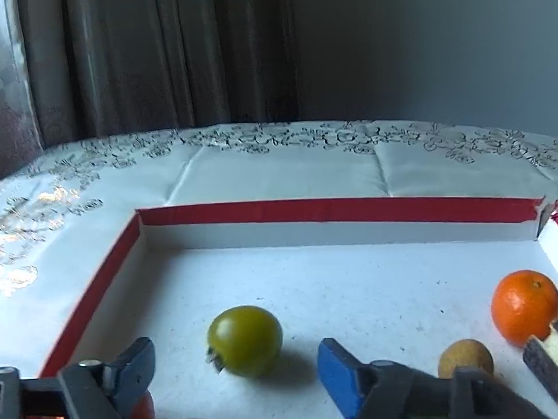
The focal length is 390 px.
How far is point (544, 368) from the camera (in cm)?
14.1
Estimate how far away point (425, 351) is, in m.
0.19
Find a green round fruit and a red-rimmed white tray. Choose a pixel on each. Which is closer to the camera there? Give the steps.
Green round fruit: pixel (245, 340), depth ≈ 17.5 cm
Red-rimmed white tray: pixel (332, 212), depth ≈ 26.1 cm
Compare the depths: 17.5 < 26.1
Closer: green round fruit
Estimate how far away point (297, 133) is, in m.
0.48
